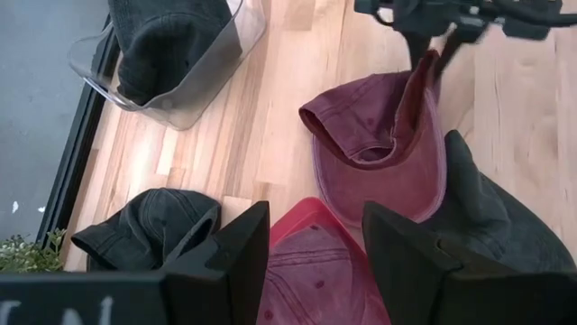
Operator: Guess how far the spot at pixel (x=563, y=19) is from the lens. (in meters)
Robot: The depth is 0.242 meters.
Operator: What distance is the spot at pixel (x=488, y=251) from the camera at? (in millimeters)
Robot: Its depth is about 301 millimeters.
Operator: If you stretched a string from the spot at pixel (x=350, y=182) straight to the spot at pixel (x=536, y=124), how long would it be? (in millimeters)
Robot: I get 253 millimeters.
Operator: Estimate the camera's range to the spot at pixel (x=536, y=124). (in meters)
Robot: The camera is 0.371 meters from the spot at pixel (x=536, y=124).
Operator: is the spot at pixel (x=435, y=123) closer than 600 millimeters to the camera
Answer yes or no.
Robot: yes
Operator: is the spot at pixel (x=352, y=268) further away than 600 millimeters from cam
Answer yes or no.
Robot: no
